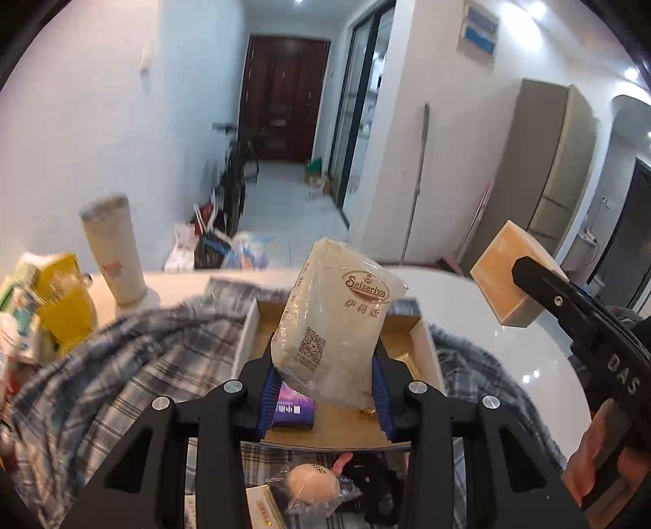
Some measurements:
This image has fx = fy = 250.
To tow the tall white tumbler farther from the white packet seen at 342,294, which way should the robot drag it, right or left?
left

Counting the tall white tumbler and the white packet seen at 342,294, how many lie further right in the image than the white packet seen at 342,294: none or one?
none

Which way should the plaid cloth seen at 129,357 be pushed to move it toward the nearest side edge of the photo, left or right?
left

